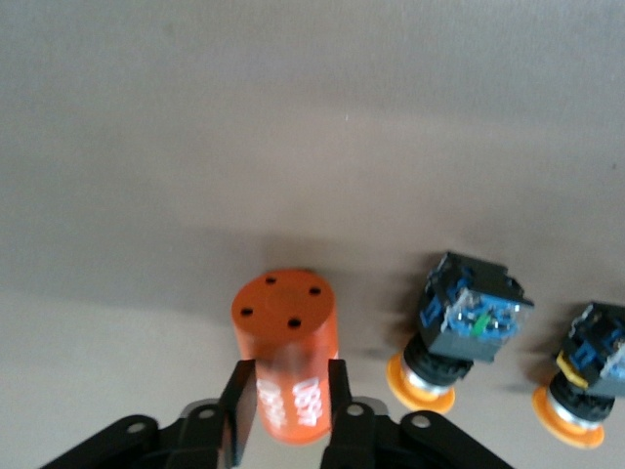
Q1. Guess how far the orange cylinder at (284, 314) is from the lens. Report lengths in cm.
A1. 16 centimetres

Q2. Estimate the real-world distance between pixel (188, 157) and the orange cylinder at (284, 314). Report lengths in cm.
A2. 7 centimetres

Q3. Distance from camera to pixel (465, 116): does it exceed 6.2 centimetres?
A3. yes

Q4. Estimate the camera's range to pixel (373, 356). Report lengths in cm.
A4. 22 centimetres

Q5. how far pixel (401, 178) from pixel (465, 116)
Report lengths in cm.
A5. 3 centimetres

